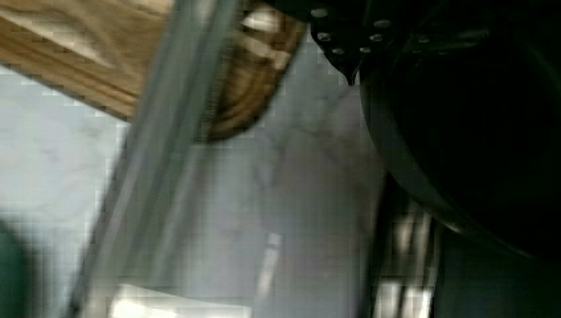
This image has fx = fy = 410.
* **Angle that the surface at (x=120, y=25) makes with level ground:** 1 degree
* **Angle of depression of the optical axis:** 77 degrees
